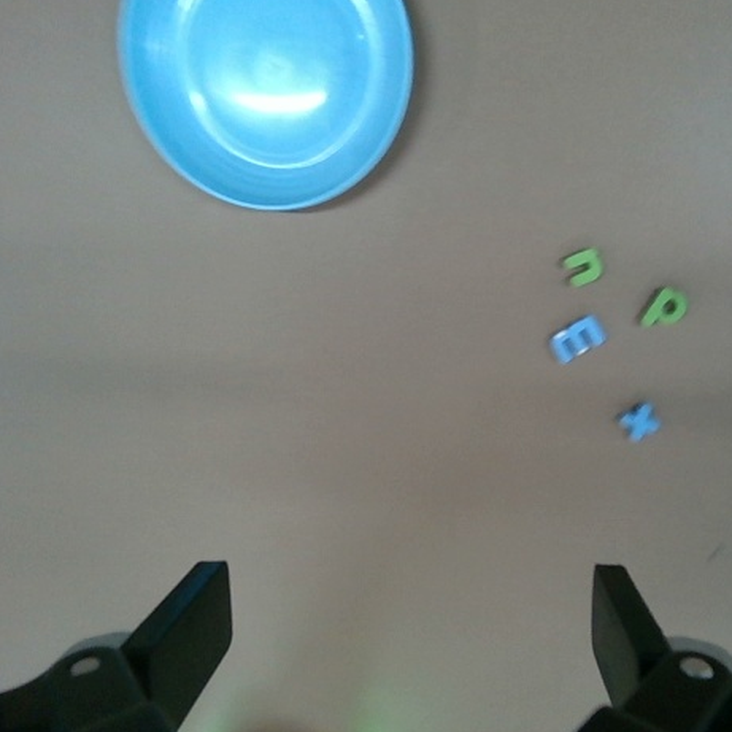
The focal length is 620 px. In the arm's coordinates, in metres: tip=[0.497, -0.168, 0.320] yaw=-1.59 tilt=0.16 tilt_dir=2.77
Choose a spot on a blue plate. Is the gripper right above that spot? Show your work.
Blue plate: at (270, 84)
Where the gripper would land: (459, 344)
Gap right in the picture ≈ -0.130 m
Gap up in the picture ≈ 0.193 m
Picture right, in the arm's axes = (cos(yaw), sin(yaw)) = (cos(-1.59), sin(-1.59)) = (-0.019, -1.000)
Picture up, in the arm's axes = (-sin(yaw), cos(yaw)) = (1.000, -0.019)
Move = gap right × picture right + gap up × picture up = -0.130 × (-0.019, -1.000) + 0.193 × (1.000, -0.019) = (0.195, 0.126) m
New position = tip + move = (0.497, -0.168) + (0.195, 0.126) = (0.692, -0.042) m
Length of the move = √(0.195² + 0.126²) = 0.232 m
Lined up (within 0.02 m)? 0.232 ≥ 0.02, so no
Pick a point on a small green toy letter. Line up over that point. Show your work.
Small green toy letter: at (669, 307)
Where the gripper would land: (459, 344)
Gap right in the picture ≈ 0.161 m
Gap up in the picture ≈ 0.027 m
Picture right, in the arm's axes = (cos(yaw), sin(yaw)) = (cos(-1.59), sin(-1.59)) = (-0.019, -1.000)
Picture up, in the arm's axes = (-sin(yaw), cos(yaw)) = (1.000, -0.019)
Move = gap right × picture right + gap up × picture up = 0.161 × (-0.019, -1.000) + 0.027 × (1.000, -0.019) = (0.024, -0.162) m
New position = tip + move = (0.497, -0.168) + (0.024, -0.162) = (0.521, -0.330) m
Length of the move = √(0.024² + (-0.162)²) = 0.164 m
Lined up to begin with (within 0.02 m)? 0.164 ≥ 0.02, so no
